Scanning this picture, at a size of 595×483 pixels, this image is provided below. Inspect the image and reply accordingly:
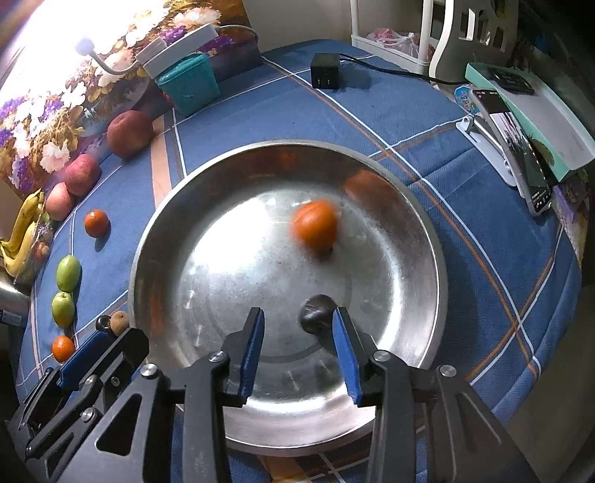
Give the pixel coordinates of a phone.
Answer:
(521, 156)

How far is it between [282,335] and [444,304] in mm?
110

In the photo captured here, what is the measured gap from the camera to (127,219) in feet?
0.704

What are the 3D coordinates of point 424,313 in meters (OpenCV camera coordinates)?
(0.080, 0.036, 0.123)

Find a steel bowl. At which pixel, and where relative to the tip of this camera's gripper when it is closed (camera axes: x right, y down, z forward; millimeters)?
(416, 230), offset (80, -53, 9)

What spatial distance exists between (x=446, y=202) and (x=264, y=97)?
0.260 metres

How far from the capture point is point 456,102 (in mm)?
224

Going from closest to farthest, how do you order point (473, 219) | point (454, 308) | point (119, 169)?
point (454, 308), point (473, 219), point (119, 169)

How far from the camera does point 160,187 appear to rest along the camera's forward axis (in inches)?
8.71

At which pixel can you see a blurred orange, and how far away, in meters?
(315, 227), 0.152 meters

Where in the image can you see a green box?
(539,123)

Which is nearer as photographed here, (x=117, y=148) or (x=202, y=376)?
(x=202, y=376)

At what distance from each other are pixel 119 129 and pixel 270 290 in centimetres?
31.1

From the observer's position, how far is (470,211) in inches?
6.45

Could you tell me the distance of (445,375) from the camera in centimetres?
6.1

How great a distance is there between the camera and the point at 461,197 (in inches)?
6.67

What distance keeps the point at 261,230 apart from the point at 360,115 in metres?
0.179

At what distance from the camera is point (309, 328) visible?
0.484 ft

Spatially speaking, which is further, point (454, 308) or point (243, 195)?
point (243, 195)

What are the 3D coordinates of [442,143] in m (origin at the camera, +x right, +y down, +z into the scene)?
(0.164, -0.127, 0.196)

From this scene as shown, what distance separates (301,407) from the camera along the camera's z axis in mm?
131

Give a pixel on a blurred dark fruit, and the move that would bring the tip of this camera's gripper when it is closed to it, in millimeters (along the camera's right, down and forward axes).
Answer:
(316,314), offset (12, 2, 15)
